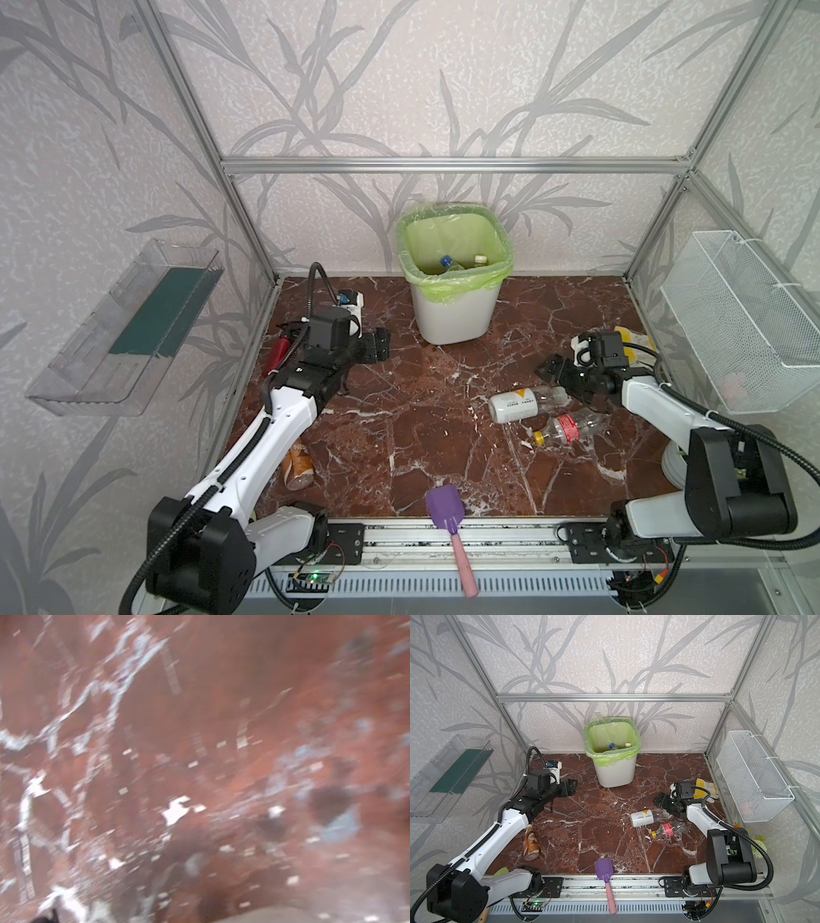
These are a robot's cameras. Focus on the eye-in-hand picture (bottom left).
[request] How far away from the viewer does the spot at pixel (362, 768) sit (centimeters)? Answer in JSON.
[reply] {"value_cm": 13.8}
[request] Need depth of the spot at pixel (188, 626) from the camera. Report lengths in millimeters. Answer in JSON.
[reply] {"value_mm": 172}
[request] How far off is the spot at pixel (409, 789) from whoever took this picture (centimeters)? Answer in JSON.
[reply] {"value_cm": 13.0}
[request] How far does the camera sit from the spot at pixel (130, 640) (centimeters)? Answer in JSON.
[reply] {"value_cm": 19.2}
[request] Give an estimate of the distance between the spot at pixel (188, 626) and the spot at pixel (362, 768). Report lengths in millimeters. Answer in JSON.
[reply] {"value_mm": 90}
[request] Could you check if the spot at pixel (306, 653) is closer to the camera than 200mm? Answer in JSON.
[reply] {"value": true}
